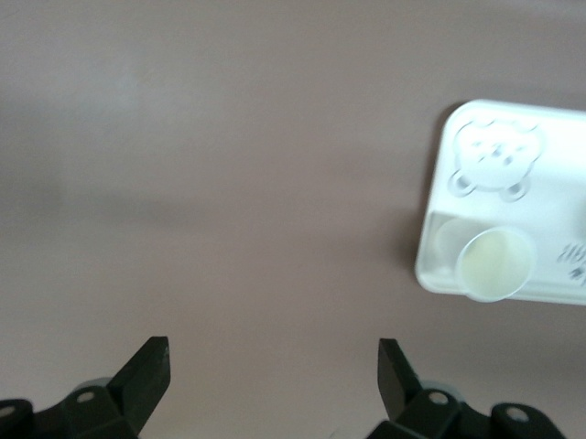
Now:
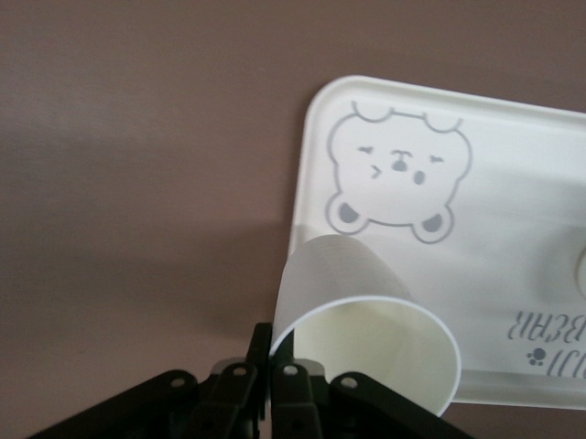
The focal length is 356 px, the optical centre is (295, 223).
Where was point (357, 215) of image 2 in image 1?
[468, 184]
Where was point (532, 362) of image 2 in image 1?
[572, 277]
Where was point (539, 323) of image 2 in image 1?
[579, 253]
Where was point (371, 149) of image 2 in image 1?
[479, 144]
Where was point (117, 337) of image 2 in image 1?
[320, 257]
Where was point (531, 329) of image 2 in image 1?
[573, 257]
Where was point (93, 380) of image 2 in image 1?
[305, 281]
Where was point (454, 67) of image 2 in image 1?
[536, 90]
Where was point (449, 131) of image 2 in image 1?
[529, 131]
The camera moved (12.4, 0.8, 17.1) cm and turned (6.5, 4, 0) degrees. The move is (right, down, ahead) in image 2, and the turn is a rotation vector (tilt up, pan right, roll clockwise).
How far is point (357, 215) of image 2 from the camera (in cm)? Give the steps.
Same point in image 1: (468, 184)
Lens distortion: small
Without the rotation = (468, 184) rotated by (-6.5, -4, 0) degrees = (437, 225)
Disparity in x = 437 - 357 = 80 px
Pixels from centre = 437 - 295 = 142 px
Depth = (focal length × move right - pixels from centre × move ahead) / disparity = (356 × 12.4 - 142 × 17.1) / 80 = (4414.4 - 2428.2) / 80 = 1986.2 / 80 = 24.8 cm
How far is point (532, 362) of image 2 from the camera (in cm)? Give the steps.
Same point in image 1: (572, 277)
Lens distortion: small
Without the rotation = (572, 277) rotated by (-6.5, -4, 0) degrees = (540, 315)
Disparity in y = 315 - 362 = -47 px
Pixels from centre = 315 - 223 = 92 px
Depth = (focal length × move down - pixels from centre × move ahead) / disparity = (356 × 0.8 - 92 × 17.1) / (-47) = (284.8 - 1573.2) / (-47) = -1288.4 / (-47) = 27.4 cm
